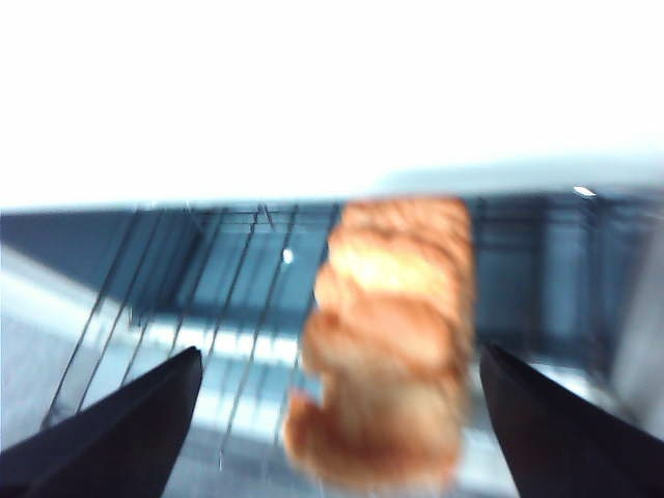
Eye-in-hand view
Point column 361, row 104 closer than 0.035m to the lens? no
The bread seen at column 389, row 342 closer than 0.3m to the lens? yes
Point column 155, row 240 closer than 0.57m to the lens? yes
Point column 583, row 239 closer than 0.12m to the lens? no
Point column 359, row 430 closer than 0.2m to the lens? yes
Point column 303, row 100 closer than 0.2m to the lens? yes
